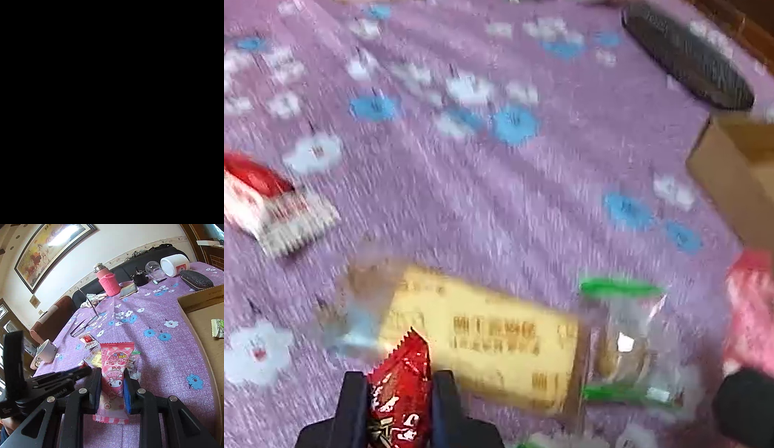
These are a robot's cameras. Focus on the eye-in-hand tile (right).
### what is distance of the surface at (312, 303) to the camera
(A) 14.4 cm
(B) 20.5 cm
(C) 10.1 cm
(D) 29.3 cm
(A)

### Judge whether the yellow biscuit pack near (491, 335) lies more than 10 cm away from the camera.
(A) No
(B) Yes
(B)

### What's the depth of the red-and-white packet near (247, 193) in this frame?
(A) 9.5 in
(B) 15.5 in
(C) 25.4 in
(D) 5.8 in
(D)

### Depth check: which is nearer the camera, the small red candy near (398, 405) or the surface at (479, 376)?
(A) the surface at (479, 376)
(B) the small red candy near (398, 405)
(B)

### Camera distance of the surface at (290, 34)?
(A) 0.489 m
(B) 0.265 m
(B)

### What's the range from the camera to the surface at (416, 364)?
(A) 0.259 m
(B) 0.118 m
(B)

